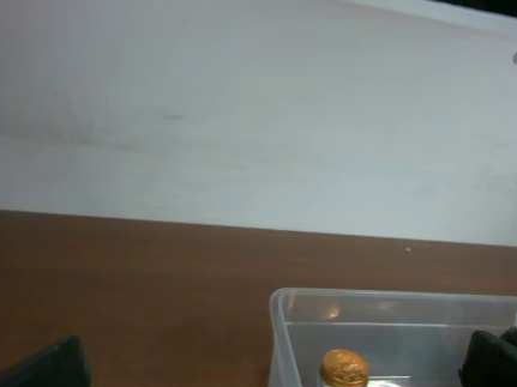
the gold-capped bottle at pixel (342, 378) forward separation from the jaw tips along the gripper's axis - 0.152 metres
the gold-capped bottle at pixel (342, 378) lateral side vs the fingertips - right
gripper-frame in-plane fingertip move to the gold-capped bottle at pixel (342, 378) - right by 0.051 metres and down by 0.182 metres
